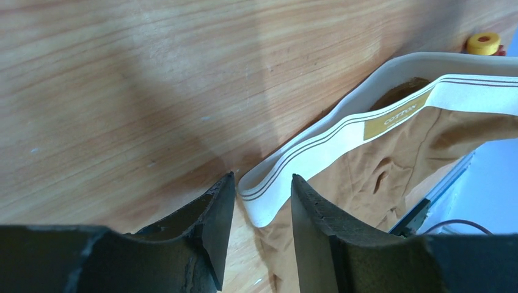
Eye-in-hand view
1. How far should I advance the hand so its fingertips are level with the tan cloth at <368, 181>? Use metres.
0.052 m
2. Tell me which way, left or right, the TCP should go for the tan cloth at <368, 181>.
right
